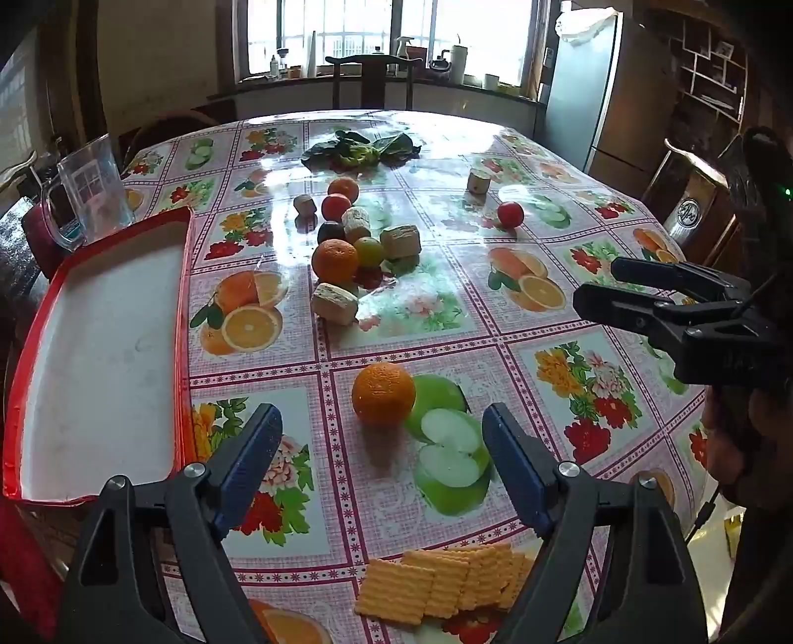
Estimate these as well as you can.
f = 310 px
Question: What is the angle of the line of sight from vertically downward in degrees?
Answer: around 41 degrees

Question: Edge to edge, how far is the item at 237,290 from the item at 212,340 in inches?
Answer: around 0.7in

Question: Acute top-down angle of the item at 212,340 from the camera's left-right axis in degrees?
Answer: around 32 degrees

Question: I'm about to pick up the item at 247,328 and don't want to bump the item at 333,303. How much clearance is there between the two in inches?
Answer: around 1.0in

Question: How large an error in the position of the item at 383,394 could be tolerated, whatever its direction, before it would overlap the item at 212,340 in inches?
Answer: around 3.8in

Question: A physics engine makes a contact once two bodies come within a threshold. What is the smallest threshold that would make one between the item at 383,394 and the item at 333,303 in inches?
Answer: around 2.0in

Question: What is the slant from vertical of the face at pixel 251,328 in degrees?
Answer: around 89 degrees

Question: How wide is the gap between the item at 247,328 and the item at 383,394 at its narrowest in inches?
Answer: around 3.0in

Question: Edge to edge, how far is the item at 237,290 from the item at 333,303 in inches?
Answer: around 2.1in

